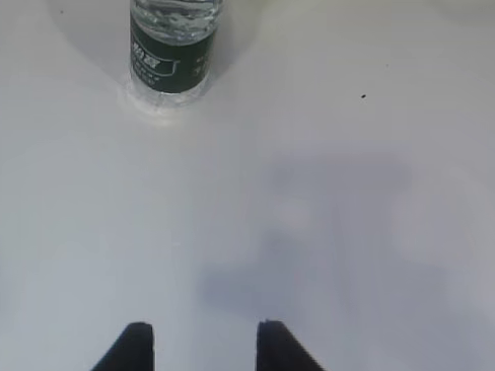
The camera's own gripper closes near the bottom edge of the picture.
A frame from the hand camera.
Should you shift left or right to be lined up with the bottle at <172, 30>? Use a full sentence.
Aligning the TCP with the bottle at <172, 30> requires a shift to the left.
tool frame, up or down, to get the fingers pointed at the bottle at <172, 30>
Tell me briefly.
It's up in the gripper's frame.
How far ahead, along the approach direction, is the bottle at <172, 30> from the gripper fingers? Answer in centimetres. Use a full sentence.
Measured along the approach axis, the fingertips are short of the bottle at <172, 30> by 22.3 cm.
